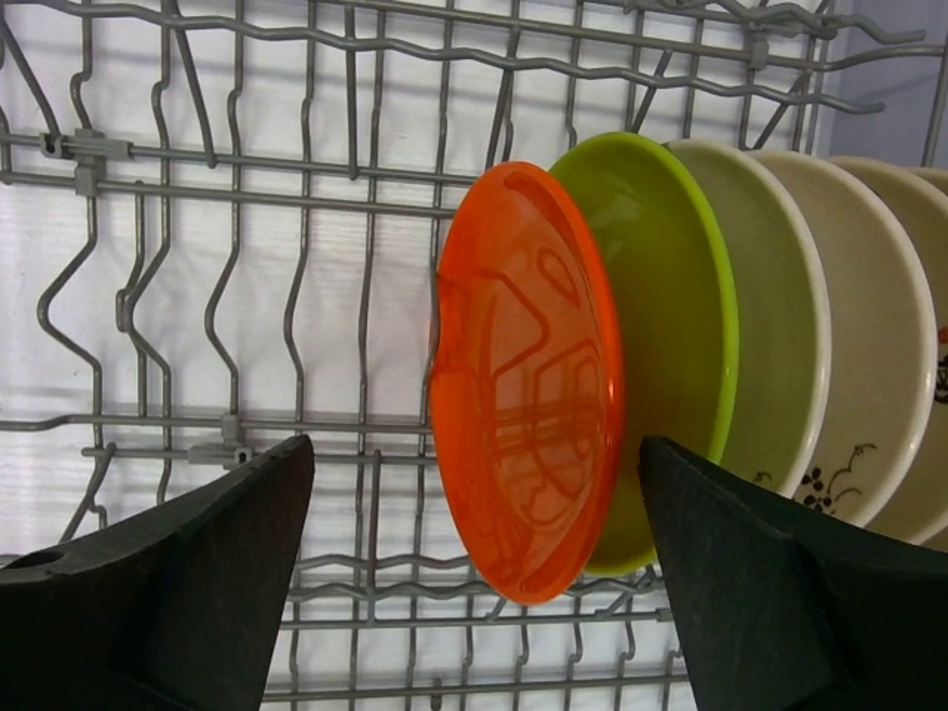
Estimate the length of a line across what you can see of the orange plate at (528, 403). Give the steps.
Real size ≈ 13.5 cm
Edge pixels: (527, 163), (527, 603)
Size in pixels = 603 - 163 = 440 px
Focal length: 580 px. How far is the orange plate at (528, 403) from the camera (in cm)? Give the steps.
Distance from the camera = focal length × real size / size in pixels = 580 × 13.5 / 440 = 17.8 cm
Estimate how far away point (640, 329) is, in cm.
16.9
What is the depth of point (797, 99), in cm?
27.5
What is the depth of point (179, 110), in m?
0.241
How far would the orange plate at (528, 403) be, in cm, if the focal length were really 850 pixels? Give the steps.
Distance from the camera = focal length × real size / size in pixels = 850 × 13.5 / 440 = 26.1 cm
